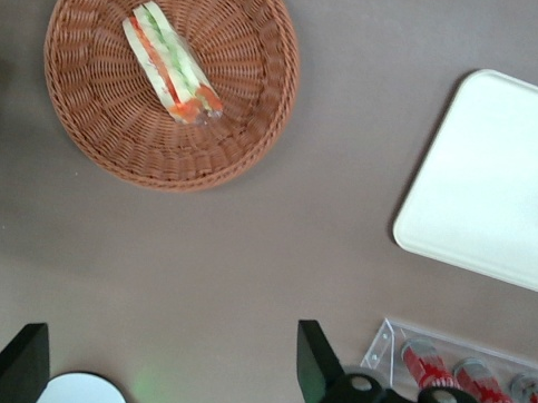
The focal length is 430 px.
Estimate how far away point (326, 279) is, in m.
0.638
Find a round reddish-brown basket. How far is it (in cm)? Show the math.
Position in the image: (217, 0)
Opposite edges: (46, 62), (297, 62)
Size in the image = 297 - 46 = 251 px
Real size ≈ 28.8 cm
Depth = focal length * real size / size in the image = 430 * 28.8 / 251 = 49.3 cm
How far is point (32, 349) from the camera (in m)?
0.129
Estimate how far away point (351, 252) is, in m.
0.625
